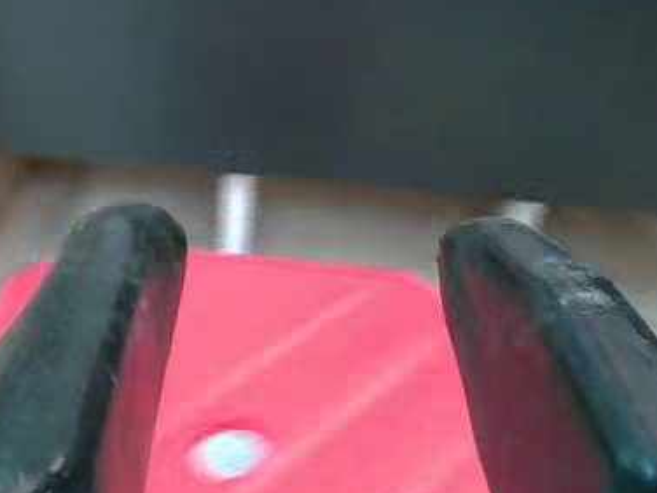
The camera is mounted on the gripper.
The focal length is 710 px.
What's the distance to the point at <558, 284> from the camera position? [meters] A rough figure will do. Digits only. 0.08
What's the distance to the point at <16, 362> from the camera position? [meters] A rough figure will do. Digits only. 0.06
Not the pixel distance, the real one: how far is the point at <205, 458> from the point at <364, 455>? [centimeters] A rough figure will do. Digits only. 7
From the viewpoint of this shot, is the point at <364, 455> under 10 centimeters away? no
